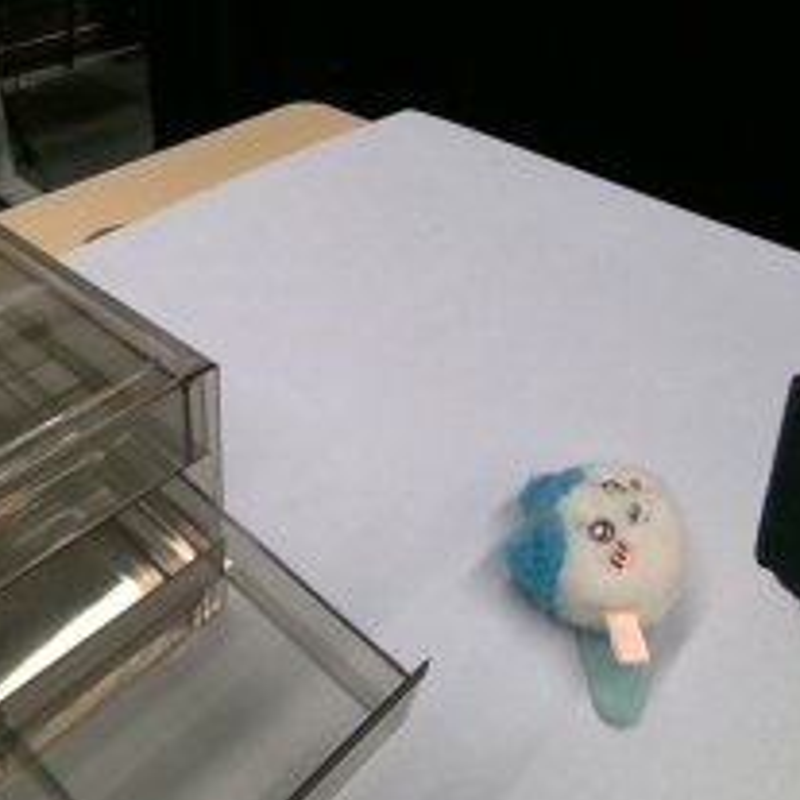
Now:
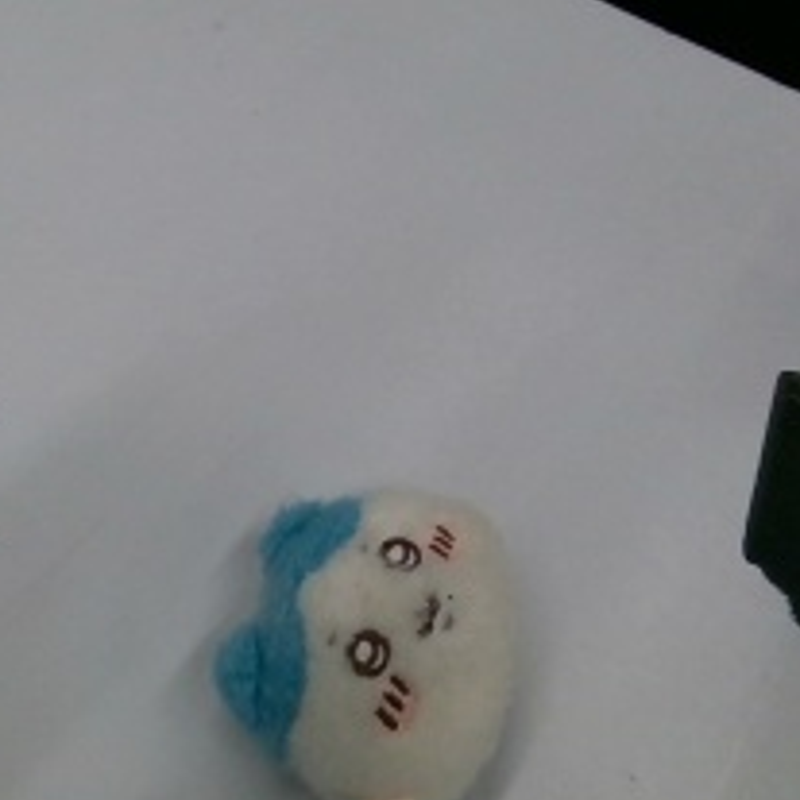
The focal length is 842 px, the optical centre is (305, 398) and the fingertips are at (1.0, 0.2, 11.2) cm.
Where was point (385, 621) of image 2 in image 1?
[609, 515]
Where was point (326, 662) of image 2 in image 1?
[578, 535]
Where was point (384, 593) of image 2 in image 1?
[607, 502]
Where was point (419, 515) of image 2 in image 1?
[621, 470]
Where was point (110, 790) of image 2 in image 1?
[443, 622]
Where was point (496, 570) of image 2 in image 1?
[670, 499]
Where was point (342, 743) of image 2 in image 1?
[591, 576]
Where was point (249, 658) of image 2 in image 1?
[529, 539]
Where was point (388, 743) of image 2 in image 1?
[618, 577]
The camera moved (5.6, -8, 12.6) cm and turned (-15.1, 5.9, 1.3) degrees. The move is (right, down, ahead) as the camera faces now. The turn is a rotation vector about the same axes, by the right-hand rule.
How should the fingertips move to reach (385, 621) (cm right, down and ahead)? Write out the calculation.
Same point in image 1: (609, 515)
Lens distortion: small
Without the rotation = (609, 515) rotated by (15.1, -5.9, -1.3) degrees = (514, 286)
Disparity in y = 286 − 621 = -335 px
Pixels from centre = 286 − 398 = -112 px
Depth = (focal length × move down − pixels from centre × move ahead) ÷ disparity = (842 × (-8) − (-112) × 12.6) ÷ (-335) = (-6736 − (-1411.2)) ÷ (-335) = -5324.8 ÷ (-335) = 15.9 cm
Right of the camera = (x − centre x) × depth ÷ focal length = (385 − 305) × 15.9 ÷ 842 = 1.5 cm
Down from the camera = (y − centre y) × depth ÷ focal length = (621 − 398) × 15.9 ÷ 842 = 4.2 cm
From the fingertips = (right, down, depth) − fingertips = (1.5, 4.2, 15.9) − (1.0, 0.2, 11.2) = (0.5, 4.0, 4.7) cm
Would the fingertips close on that exact spot? no
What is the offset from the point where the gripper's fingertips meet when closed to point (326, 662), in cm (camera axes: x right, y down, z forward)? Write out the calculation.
Same point in image 1: (578, 535)
Lens distortion: small
Without the rotation = (578, 535) rotated by (15.1, -5.9, -1.3) degrees = (483, 306)
Disparity in y = 306 − 662 = -356 px
Pixels from centre = 306 − 398 = -92 px
Depth = (focal length × move down − pixels from centre × move ahead) ÷ disparity = (842 × (-8) − (-92) × 12.6) ÷ (-356) = (-6736 − (-1159.2)) ÷ (-356) = -5576.8 ÷ (-356) = 15.7 cm
Right of the camera = (x − centre x) × depth ÷ focal length = (326 − 305) × 15.7 ÷ 842 = 0.4 cm
Down from the camera = (y − centre y) × depth ÷ focal length = (662 − 398) × 15.7 ÷ 842 = 4.9 cm
From the fingertips = (right, down, depth) − fingertips = (0.4, 4.9, 15.7) − (1.0, 0.2, 11.2) = (-0.6, 4.7, 4.5) cm
Would the fingertips close on that exact spot? no
